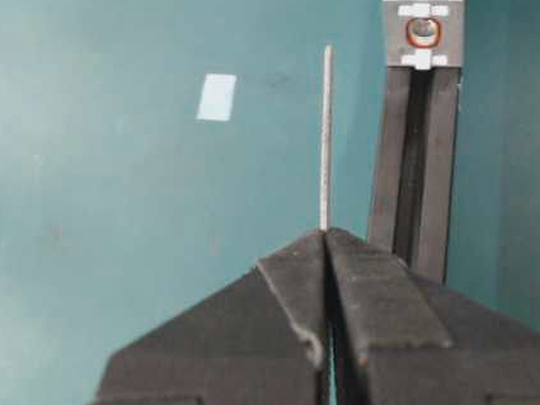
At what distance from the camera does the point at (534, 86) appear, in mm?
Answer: 254 millimetres
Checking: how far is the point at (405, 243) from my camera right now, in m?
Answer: 0.201 metres
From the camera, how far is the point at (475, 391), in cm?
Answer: 8.1 centimetres
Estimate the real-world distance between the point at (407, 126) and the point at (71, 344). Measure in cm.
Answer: 11.6 centimetres
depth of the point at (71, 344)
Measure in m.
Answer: 0.244 metres
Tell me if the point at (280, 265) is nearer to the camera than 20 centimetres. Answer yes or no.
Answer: Yes
